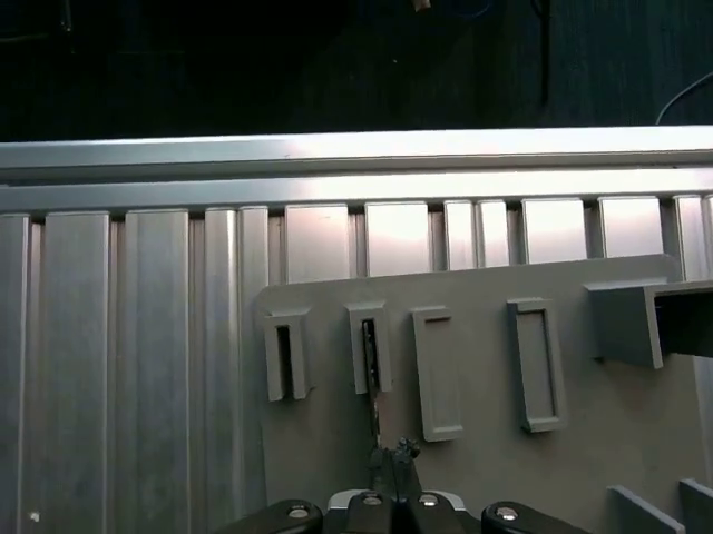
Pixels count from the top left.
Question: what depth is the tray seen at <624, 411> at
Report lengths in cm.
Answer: 20.9

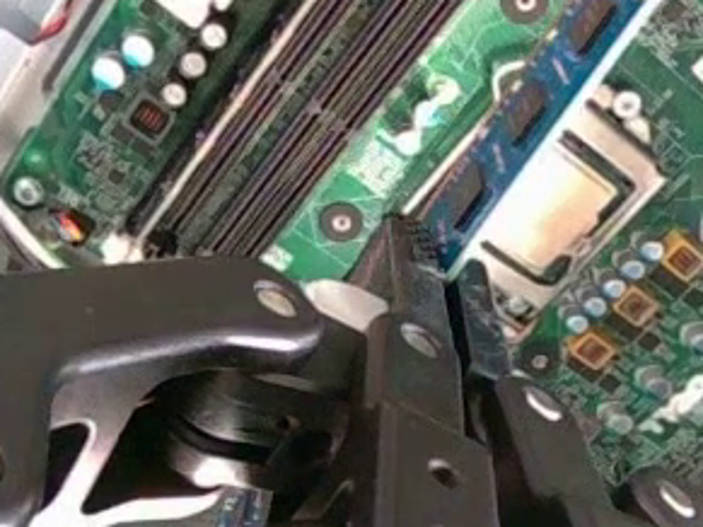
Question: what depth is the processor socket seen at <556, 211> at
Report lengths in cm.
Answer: 26.2

